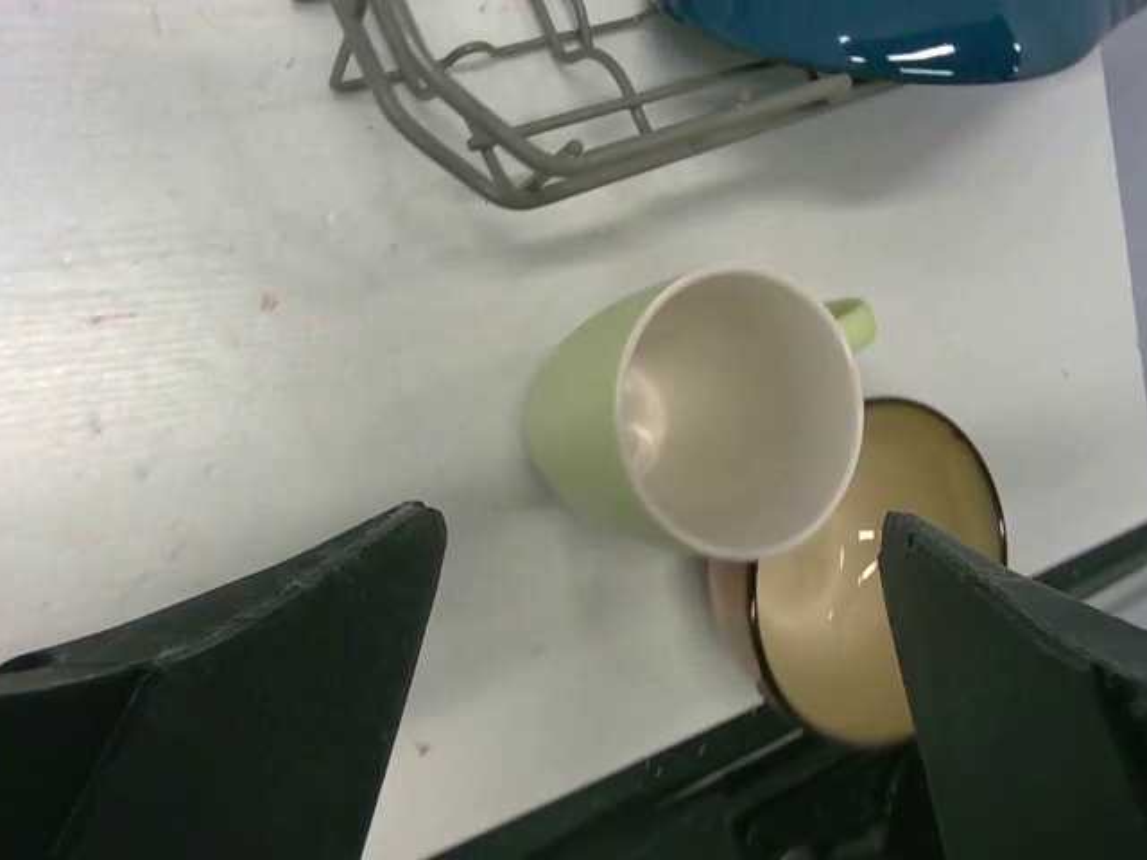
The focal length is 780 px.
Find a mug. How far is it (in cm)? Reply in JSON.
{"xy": [696, 393], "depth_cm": 27.3}
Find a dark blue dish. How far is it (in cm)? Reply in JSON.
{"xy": [896, 40], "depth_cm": 24.9}
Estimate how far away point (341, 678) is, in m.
0.107
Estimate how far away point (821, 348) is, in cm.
23.0
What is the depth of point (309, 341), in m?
0.248
